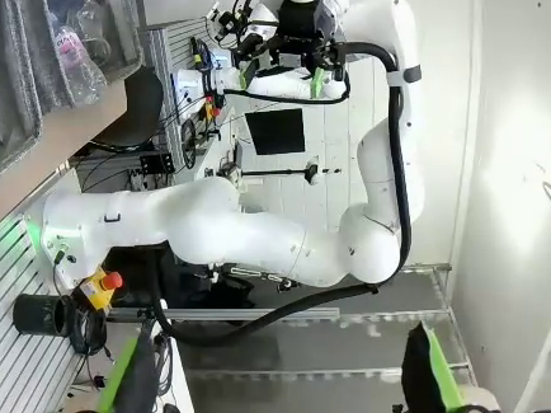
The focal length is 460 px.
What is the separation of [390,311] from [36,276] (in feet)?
10.555

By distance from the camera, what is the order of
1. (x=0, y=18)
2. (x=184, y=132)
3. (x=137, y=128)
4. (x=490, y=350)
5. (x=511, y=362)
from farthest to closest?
(x=490, y=350)
(x=511, y=362)
(x=184, y=132)
(x=137, y=128)
(x=0, y=18)

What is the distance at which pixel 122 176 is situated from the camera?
2.084m

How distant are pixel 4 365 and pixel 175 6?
3.090 meters

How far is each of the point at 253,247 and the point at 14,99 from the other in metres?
0.482

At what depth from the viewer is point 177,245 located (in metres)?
0.819

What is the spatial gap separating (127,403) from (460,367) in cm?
346.3

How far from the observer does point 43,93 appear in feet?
1.963

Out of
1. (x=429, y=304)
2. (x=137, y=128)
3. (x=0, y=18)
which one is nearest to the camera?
(x=0, y=18)

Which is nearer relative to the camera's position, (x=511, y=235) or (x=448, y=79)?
(x=511, y=235)

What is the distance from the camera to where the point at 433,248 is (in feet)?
13.400

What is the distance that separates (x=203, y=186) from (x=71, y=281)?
370mm

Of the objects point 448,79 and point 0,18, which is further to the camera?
point 448,79

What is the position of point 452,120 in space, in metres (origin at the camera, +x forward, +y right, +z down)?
(3.486, 1.426, -0.699)

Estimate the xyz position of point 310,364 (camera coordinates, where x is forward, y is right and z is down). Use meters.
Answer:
(3.135, 0.255, 1.114)

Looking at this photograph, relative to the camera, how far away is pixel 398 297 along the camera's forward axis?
3795mm

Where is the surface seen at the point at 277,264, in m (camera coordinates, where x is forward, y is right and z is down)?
(0.849, 0.004, 0.108)

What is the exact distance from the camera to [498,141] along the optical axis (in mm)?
3008

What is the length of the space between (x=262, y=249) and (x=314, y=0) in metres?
0.445

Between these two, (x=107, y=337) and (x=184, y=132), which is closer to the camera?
(x=107, y=337)

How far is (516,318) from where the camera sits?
2.684 meters

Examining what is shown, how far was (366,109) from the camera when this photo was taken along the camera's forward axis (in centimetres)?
350.0

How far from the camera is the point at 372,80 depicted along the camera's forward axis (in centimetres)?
339.3
